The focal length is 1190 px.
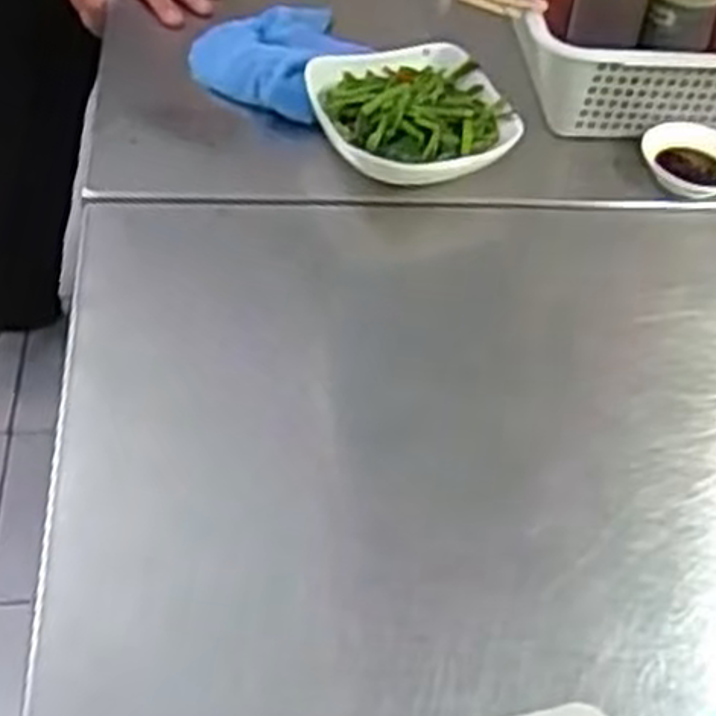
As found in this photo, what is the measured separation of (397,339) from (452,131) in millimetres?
190

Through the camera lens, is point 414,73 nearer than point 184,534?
No

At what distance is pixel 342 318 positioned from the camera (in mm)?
836

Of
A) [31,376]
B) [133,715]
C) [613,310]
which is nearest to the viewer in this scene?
[133,715]

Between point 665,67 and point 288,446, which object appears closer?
point 288,446

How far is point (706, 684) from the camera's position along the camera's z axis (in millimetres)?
629

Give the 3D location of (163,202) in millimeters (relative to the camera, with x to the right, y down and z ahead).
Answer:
(-141, -114, 881)

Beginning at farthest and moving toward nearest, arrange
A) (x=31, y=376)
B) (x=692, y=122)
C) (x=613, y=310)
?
(x=31, y=376) > (x=692, y=122) > (x=613, y=310)

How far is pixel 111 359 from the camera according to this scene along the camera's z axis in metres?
0.768

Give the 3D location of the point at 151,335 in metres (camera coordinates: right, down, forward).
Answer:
(-0.135, -0.016, 0.795)

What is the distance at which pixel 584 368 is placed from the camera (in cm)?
80.2

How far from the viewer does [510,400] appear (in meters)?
0.770

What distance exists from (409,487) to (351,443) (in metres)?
0.048

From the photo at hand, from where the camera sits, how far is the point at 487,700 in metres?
0.619

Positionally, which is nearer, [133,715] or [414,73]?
[133,715]

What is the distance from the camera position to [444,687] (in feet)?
2.038

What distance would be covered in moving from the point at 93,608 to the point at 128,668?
0.159 feet

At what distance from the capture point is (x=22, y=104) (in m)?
1.700

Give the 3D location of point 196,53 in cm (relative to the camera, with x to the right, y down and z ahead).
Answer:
(-13.6, -25.9, 101.5)

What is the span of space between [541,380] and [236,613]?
0.262 metres

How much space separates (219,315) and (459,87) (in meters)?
0.283

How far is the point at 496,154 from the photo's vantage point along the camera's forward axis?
0.896 metres

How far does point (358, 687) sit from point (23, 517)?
4.158ft
